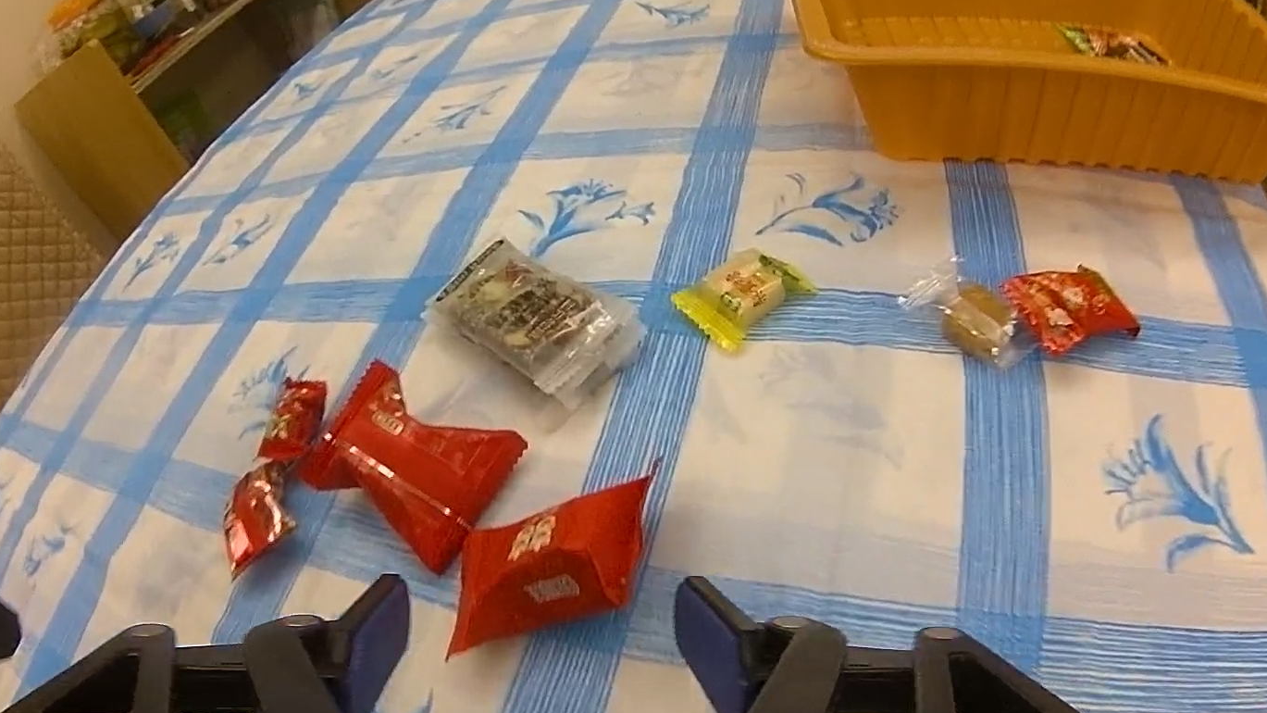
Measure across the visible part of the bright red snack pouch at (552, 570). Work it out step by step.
True size ≈ 3.1 cm
Edge pixels: (533, 515), (569, 620)
Apparent size = √((569 − 533)² + (620 − 515)²) = 111 px
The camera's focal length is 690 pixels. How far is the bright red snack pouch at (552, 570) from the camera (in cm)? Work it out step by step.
Distance from the camera = focal length × true size ÷ apparent size = 690 × 3.1 ÷ 111 = 19.3 cm
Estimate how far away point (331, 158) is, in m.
0.45
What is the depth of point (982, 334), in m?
0.19
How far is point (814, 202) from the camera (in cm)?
26.2
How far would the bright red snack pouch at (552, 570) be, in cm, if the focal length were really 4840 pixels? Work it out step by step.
Distance from the camera = focal length × true size ÷ apparent size = 4840 × 3.1 ÷ 111 = 135.2 cm
